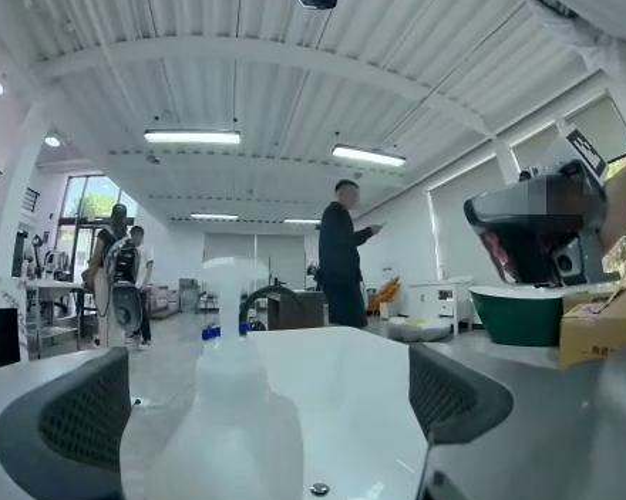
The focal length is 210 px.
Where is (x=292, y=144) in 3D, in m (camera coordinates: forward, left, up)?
(3.022, 0.281, 1.602)

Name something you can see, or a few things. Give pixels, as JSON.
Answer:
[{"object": "dark faucet", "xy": [268, 290]}]

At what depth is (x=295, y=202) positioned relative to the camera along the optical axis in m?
5.313

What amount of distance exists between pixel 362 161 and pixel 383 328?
10.010 ft

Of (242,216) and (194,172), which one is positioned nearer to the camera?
(194,172)

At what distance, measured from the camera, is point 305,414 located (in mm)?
1093

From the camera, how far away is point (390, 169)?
156.53 inches

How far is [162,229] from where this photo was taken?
211.86 inches

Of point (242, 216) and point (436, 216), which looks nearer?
point (436, 216)

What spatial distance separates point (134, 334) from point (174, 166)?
2685 mm

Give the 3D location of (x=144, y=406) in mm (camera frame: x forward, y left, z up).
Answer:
(960, 1053, -1054)

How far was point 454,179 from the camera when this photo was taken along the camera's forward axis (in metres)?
3.605

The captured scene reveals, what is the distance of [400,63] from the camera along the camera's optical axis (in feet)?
5.616

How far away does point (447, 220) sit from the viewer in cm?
381.5

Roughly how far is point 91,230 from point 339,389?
28.339ft

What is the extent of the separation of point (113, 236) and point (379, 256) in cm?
524.1

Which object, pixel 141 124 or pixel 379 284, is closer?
pixel 141 124

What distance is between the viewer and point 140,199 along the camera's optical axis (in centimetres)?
375.8
